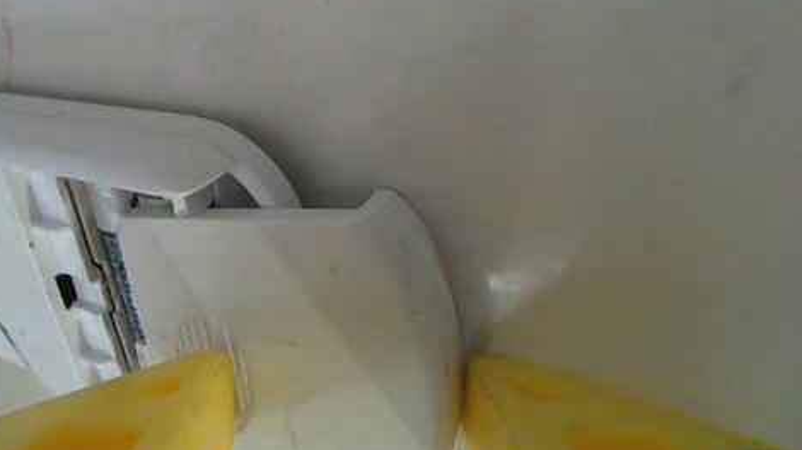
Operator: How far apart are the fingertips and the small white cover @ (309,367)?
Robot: approx. 1.0 cm
